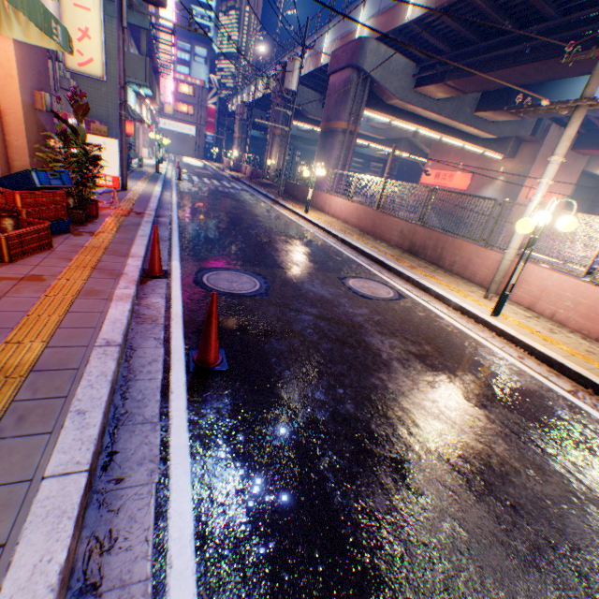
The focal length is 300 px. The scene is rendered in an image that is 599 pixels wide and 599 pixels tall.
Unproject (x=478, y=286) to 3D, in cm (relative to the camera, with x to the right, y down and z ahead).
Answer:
(489, -34, 816)

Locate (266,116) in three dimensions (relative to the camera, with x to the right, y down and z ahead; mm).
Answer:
(-5346, -29440, 48188)

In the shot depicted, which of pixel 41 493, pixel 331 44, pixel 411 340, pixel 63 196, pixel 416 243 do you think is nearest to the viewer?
pixel 41 493

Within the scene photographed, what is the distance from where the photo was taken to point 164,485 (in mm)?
2072

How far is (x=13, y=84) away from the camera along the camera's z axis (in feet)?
15.9

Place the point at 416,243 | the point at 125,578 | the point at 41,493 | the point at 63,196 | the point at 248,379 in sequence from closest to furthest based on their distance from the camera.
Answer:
the point at 125,578
the point at 41,493
the point at 248,379
the point at 63,196
the point at 416,243

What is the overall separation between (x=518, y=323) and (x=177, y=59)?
93.9 metres

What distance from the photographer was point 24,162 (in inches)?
208

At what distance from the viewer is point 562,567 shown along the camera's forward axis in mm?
2107

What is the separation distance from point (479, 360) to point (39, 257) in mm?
6887

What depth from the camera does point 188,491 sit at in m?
2.07

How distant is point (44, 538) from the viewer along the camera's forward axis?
1.52 meters

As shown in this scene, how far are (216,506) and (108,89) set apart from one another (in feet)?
64.1

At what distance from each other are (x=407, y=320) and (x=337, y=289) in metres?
1.57

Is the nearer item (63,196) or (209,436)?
(209,436)

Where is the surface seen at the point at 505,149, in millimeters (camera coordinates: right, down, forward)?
(17130, -12469, 24859)

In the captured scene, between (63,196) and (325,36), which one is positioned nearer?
(63,196)

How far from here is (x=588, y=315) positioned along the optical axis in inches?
238

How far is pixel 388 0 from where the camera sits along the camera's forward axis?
51.3 ft

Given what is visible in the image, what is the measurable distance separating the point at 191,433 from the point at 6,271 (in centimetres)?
352

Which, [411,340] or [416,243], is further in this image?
[416,243]

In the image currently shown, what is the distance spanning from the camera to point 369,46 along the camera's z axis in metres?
16.7

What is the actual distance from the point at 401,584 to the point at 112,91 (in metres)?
20.4
